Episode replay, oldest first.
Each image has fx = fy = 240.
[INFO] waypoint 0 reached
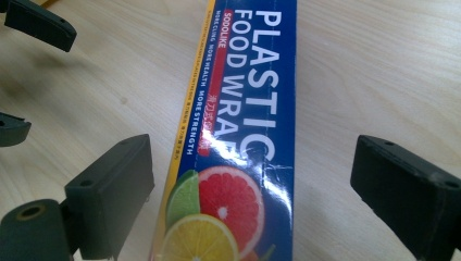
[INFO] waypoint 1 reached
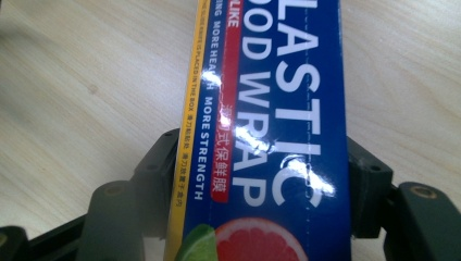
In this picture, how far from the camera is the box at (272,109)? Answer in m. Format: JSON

{"value_m": 0.061}

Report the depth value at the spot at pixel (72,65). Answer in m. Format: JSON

{"value_m": 0.142}

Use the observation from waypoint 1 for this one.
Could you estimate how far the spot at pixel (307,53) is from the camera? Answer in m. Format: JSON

{"value_m": 0.065}

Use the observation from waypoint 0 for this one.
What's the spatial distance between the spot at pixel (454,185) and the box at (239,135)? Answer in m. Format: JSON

{"value_m": 0.067}

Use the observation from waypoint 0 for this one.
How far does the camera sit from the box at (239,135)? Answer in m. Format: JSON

{"value_m": 0.098}

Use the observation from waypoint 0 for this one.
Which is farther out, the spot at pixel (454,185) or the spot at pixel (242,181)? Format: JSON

{"value": "spot at pixel (242,181)"}

